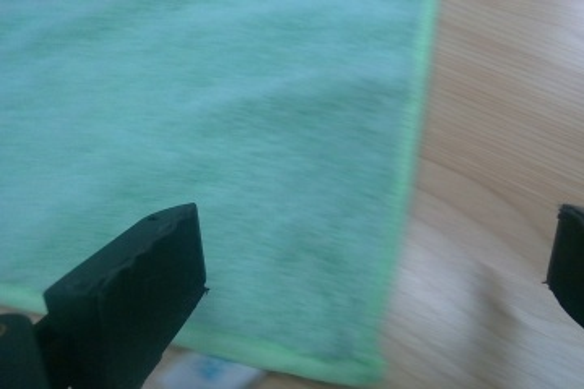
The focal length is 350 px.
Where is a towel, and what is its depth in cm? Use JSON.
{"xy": [236, 107], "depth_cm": 15.5}
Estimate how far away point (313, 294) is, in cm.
11.7
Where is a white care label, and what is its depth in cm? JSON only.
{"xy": [198, 371], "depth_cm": 10.8}
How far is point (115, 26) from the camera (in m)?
0.184
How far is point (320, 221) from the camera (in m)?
0.129
